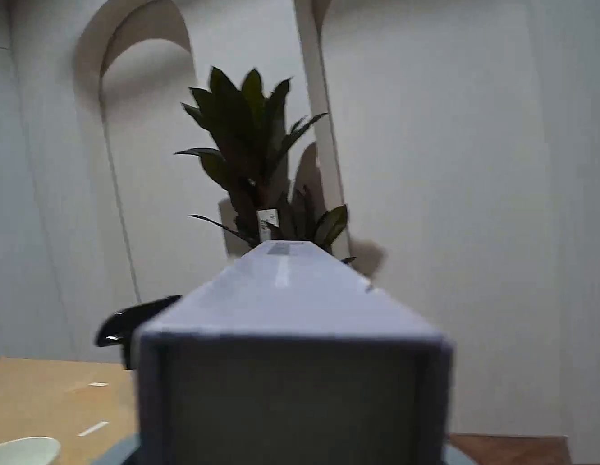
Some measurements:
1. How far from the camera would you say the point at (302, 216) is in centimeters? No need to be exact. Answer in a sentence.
The distance from the camera to the point at (302, 216) is 167 cm.
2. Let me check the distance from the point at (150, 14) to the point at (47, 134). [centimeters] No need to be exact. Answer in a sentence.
distance from the point at (150, 14) to the point at (47, 134) is roughly 86 cm
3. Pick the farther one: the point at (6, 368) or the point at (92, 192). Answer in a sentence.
When the point at (6, 368) and the point at (92, 192) are compared by camera distance, the farther is the point at (92, 192).
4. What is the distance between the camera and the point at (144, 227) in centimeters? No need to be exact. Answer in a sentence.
Along the camera's viewing axis, the point at (144, 227) is 237 cm out.
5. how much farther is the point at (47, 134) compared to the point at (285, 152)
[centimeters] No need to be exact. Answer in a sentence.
Behind the point at (285, 152), at a greater camera distance, sits the point at (47, 134), by 76 cm.
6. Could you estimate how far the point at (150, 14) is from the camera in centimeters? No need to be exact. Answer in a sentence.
From where the picture was taken, the point at (150, 14) is about 221 cm away.
